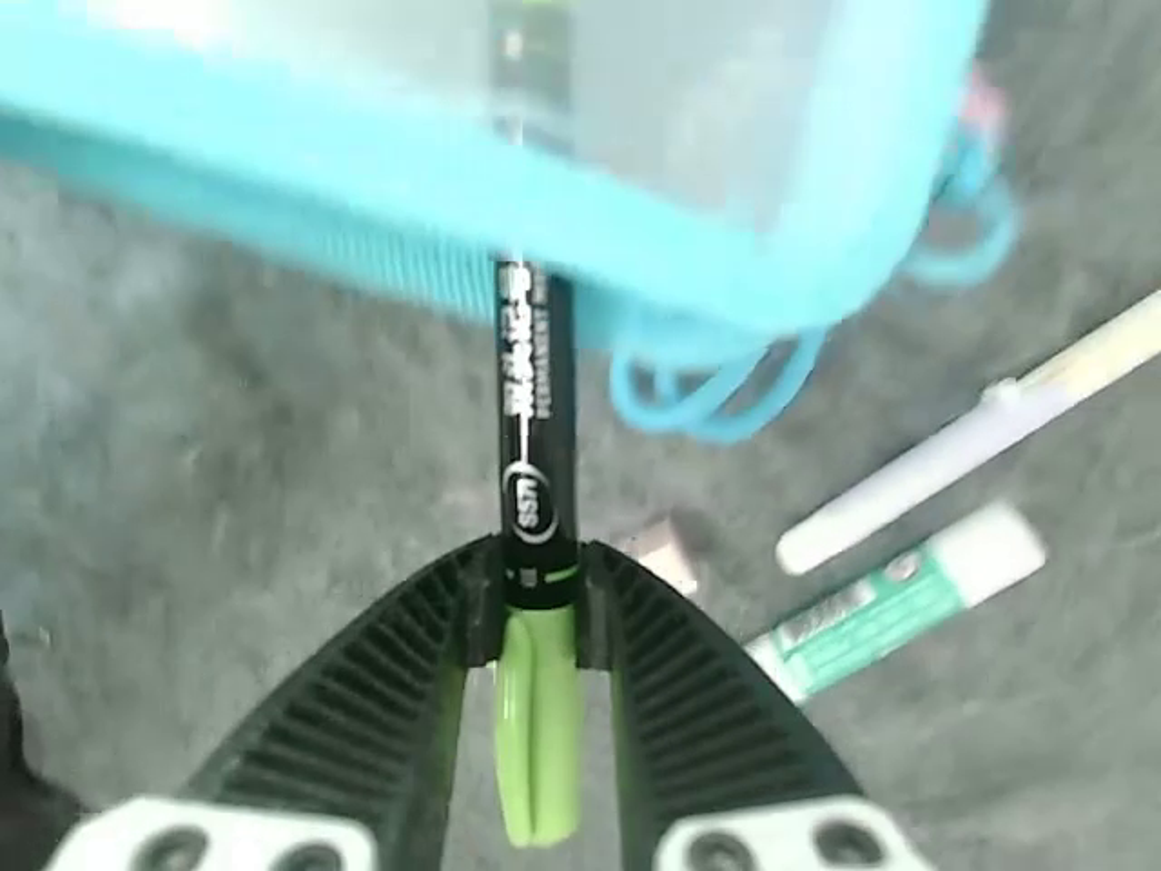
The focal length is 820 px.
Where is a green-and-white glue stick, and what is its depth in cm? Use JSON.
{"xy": [898, 588], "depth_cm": 21.4}
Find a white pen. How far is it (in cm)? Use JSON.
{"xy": [980, 438], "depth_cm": 20.0}
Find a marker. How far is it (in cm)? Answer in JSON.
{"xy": [523, 401], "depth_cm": 12.2}
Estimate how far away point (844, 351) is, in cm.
20.0
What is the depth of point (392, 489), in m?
0.214
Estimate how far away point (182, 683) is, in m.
0.238
